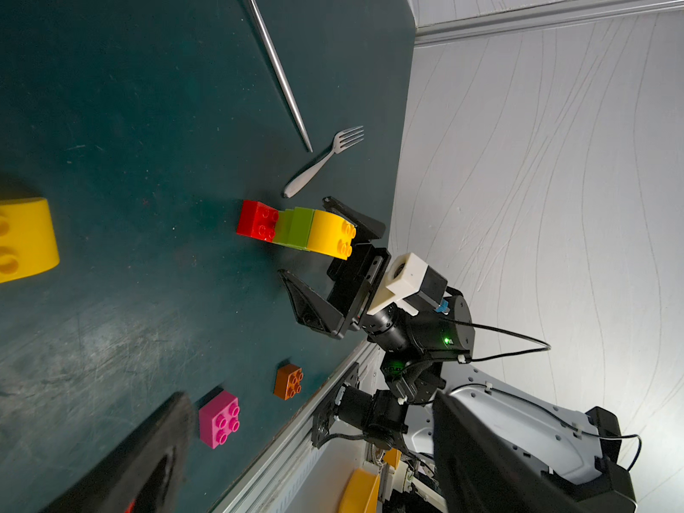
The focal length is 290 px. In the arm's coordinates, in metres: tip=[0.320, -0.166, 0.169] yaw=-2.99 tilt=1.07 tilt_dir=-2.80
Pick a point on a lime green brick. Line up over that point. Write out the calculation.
Lime green brick: pixel (295, 221)
Where the gripper would land: (80, 298)
Error right in the picture ~ 0.136 m
Error up in the picture ~ 0.024 m
Picture right, in the arm's axes = (cos(yaw), sin(yaw)) = (cos(-2.99), sin(-2.99)) = (-0.989, -0.151)
Picture up, in the arm's axes = (-sin(yaw), cos(yaw)) = (0.151, -0.989)
Move = error right * picture right + error up * picture up = 0.136 * (-0.989, -0.151) + 0.024 * (0.151, -0.989) = (-0.131, -0.044) m
Goal = tip + move = (0.320, -0.166) + (-0.131, -0.044) = (0.189, -0.210) m
Length of the move = sqrt((-0.131)**2 + (-0.044)**2) = 0.138 m
Already lined up (within 0.02 m)? 0.138 >= 0.02, so no
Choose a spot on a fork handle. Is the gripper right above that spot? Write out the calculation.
Fork handle: pixel (295, 186)
Where the gripper would land: (80, 298)
Error right in the picture ~ 0.226 m
Error up in the picture ~ 0.041 m
Picture right, in the arm's axes = (cos(yaw), sin(yaw)) = (cos(-2.99), sin(-2.99)) = (-0.989, -0.151)
Picture up, in the arm's axes = (-sin(yaw), cos(yaw)) = (0.151, -0.989)
Move = error right * picture right + error up * picture up = 0.226 * (-0.989, -0.151) + 0.041 * (0.151, -0.989) = (-0.217, -0.075) m
Goal = tip + move = (0.320, -0.166) + (-0.217, -0.075) = (0.103, -0.241) m
Length of the move = sqrt((-0.217)**2 + (-0.075)**2) = 0.230 m
Lined up (within 0.02 m)? 0.230 >= 0.02, so no
